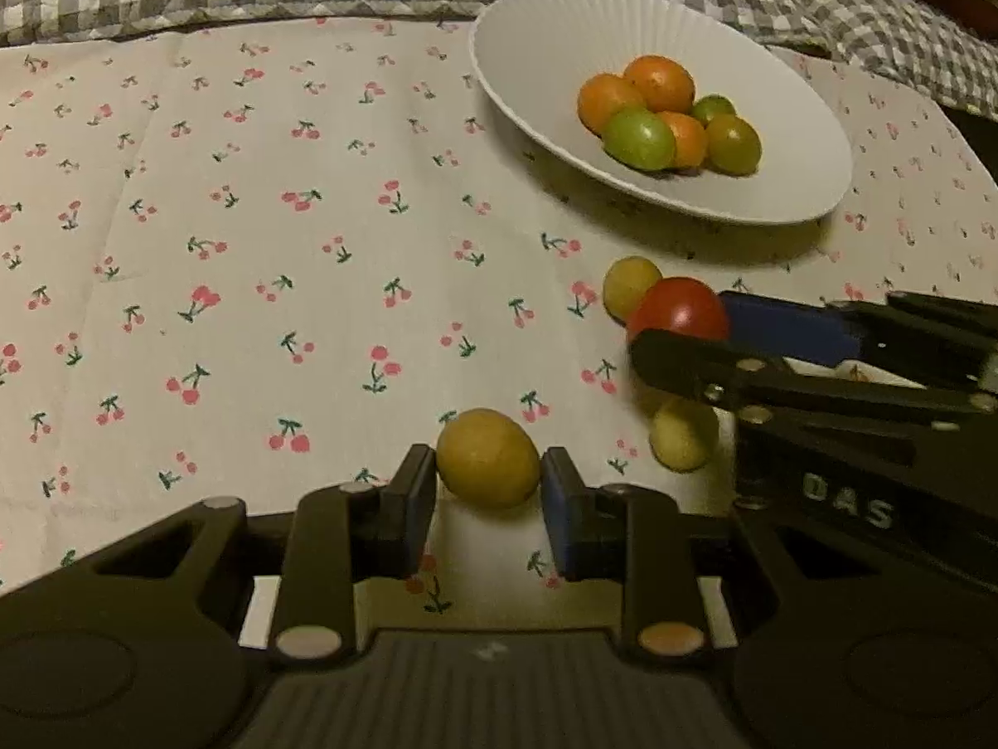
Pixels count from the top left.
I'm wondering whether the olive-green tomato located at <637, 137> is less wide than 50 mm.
Yep.
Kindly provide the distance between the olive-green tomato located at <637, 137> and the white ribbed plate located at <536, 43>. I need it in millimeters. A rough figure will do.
99
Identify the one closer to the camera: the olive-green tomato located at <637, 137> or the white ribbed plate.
olive-green tomato
